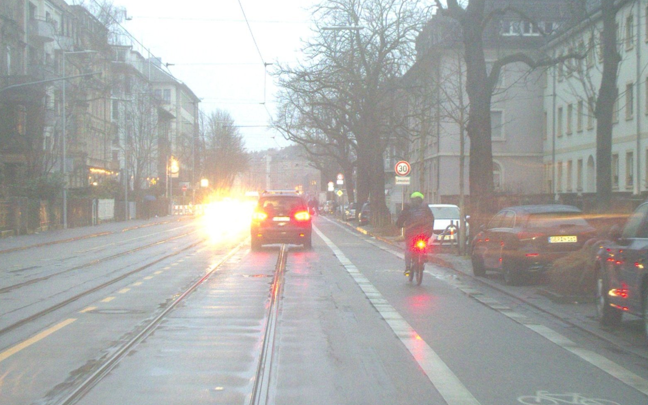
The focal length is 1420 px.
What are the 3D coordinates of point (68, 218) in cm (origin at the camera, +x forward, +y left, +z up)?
(6798, 1222, -78)

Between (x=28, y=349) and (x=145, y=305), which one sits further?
(x=145, y=305)

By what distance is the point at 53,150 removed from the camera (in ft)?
232

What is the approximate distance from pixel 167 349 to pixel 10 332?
8.20ft

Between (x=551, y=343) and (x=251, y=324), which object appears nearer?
(x=551, y=343)

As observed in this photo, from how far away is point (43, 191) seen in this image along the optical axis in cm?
6571

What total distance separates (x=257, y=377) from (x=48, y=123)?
5820 centimetres

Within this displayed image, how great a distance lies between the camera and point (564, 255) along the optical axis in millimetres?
25352

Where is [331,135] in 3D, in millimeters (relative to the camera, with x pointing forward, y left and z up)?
(55995, -287, 2596)

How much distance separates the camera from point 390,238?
5602cm

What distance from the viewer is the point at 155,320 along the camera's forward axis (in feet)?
59.3

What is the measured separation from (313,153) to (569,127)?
27411mm

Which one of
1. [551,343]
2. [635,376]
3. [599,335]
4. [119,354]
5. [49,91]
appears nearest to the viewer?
[635,376]

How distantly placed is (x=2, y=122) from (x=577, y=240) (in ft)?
153

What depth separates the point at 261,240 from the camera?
42.2m

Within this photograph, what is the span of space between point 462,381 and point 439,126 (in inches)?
1598

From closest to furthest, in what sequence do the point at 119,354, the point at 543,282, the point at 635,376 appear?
the point at 635,376, the point at 119,354, the point at 543,282

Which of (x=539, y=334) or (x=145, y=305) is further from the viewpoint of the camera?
(x=145, y=305)

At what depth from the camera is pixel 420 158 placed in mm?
55983

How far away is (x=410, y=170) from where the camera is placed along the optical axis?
5597cm

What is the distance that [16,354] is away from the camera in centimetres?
1385

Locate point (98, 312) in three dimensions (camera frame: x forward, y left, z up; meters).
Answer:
(19.29, 3.06, -1.48)

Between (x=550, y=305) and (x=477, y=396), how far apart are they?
1019 centimetres
